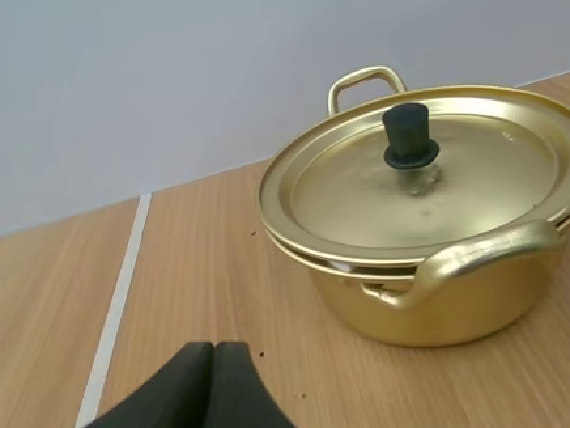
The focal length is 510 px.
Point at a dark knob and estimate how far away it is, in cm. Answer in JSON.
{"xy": [411, 151], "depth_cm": 25.5}
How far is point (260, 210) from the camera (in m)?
0.27
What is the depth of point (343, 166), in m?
0.29
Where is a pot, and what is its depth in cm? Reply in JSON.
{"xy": [425, 204], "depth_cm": 23.3}
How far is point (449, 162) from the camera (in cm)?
25.2
